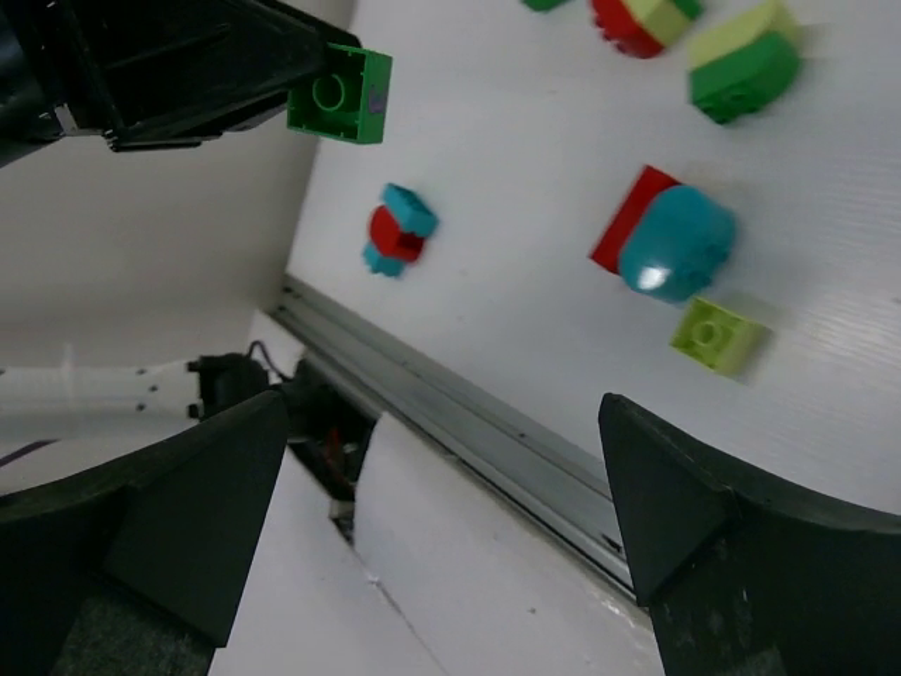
Side to side, the width of the green lego seen at (342, 104) is about 3.2 centimetres.
The camera is separated from the green lego seen at (342, 104) by 19.5 centimetres.
